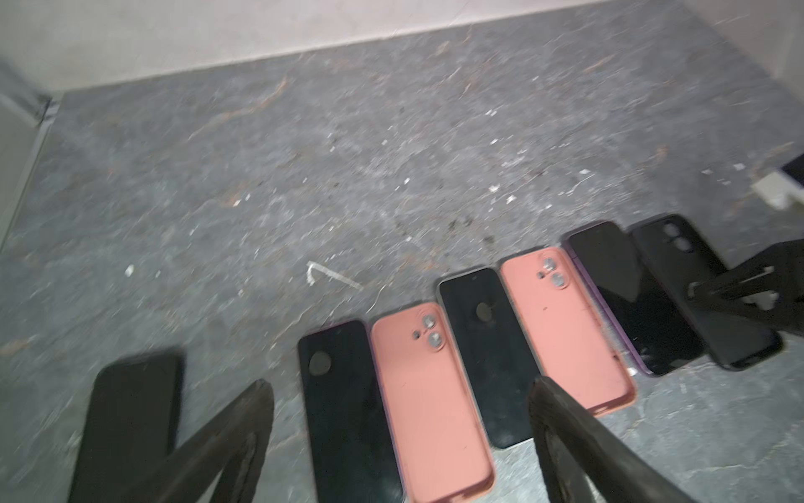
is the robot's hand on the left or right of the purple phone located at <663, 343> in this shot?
left
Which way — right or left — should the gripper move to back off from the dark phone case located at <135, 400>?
right
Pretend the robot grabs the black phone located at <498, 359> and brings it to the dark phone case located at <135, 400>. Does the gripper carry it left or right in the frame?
left
